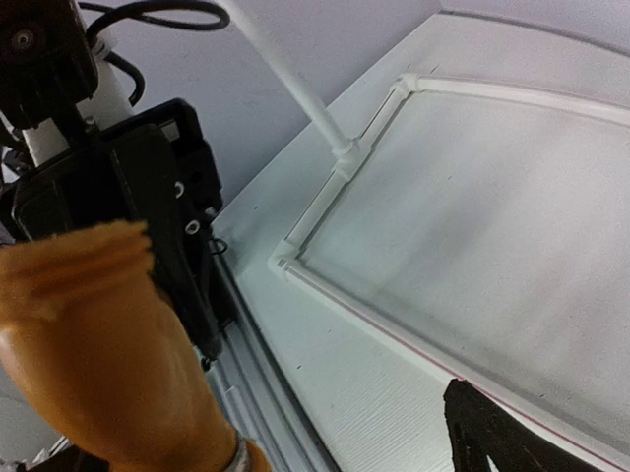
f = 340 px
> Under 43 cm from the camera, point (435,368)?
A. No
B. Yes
B
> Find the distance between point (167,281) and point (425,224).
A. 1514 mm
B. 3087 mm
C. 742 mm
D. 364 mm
D
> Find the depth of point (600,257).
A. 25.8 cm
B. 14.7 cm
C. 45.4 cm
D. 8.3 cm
A
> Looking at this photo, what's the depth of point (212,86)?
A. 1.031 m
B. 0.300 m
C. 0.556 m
C
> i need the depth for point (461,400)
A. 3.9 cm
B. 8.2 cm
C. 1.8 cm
B
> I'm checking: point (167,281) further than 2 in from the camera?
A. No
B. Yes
B
